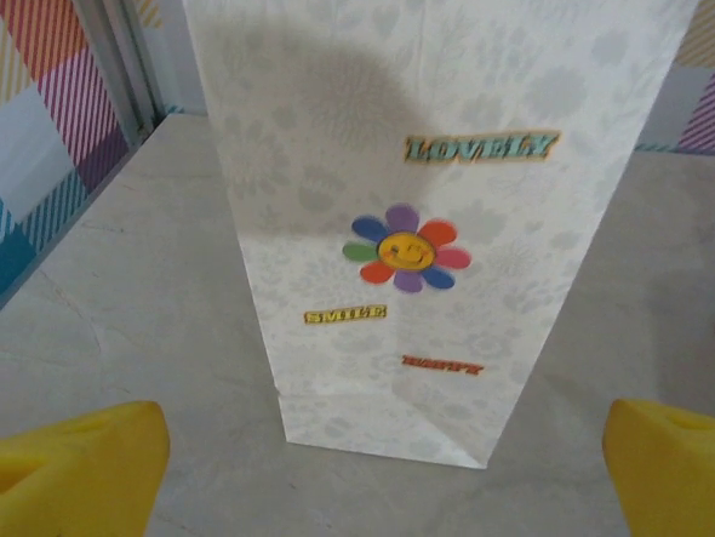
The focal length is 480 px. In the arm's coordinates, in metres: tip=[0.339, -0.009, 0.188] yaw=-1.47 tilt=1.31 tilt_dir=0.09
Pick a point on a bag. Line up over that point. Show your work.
Bag: at (412, 198)
Spot straight below the gripper: below the image
Error right in the image ≈ 0.008 m
Error up in the image ≈ 0.066 m
Image right, in the arm's axes = (cos(yaw), sin(yaw)) = (cos(-1.47), sin(-1.47)) = (0.101, -0.995)
Image up, in the arm's axes = (-sin(yaw), cos(yaw)) = (0.995, 0.101)
Move = error right * image right + error up * image up = 0.008 * (0.101, -0.995) + 0.066 * (0.995, 0.101) = (0.066, -0.001) m
New position = tip + move = (0.339, -0.009) + (0.066, -0.001) = (0.405, -0.010) m
Distance to move = sqrt(0.066^2 + (-0.001)^2) = 0.066 m
Lined up to begin with (within 0.02 m)? 0.066 >= 0.02, so no
